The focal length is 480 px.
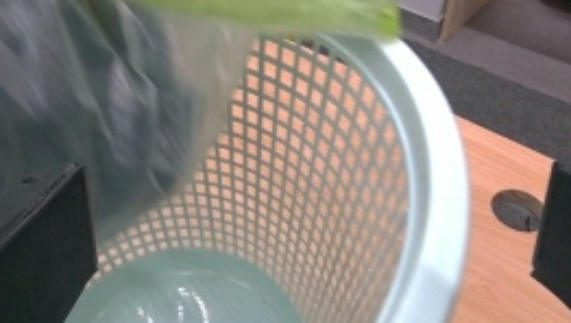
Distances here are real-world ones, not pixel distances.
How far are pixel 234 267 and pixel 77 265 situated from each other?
0.28 meters

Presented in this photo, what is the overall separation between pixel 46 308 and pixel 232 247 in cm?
28.2

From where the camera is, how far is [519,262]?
0.41 m

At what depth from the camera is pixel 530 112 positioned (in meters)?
1.40

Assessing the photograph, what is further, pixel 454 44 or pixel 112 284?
pixel 454 44

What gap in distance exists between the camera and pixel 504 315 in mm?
379

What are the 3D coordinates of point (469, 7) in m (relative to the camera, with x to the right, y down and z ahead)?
(0.655, -0.548, 1.684)

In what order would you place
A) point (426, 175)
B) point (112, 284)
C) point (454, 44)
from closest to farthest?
1. point (426, 175)
2. point (112, 284)
3. point (454, 44)

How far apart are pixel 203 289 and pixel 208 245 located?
1.28 inches

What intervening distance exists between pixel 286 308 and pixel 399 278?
0.761 feet

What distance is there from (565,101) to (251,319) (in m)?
1.41

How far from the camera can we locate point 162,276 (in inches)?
13.98

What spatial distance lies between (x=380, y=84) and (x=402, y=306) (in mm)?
96

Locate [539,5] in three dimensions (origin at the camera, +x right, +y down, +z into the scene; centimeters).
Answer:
(95.9, -59.0, 179.0)

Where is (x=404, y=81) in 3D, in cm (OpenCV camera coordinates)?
(4.3, -2.9, 17.4)

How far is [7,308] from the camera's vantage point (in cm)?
6.7

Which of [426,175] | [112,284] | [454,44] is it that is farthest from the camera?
[454,44]

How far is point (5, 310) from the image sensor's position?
66mm

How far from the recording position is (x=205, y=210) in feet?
1.14

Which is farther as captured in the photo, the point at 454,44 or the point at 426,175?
the point at 454,44

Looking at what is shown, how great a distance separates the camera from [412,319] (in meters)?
0.12

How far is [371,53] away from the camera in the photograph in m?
0.19
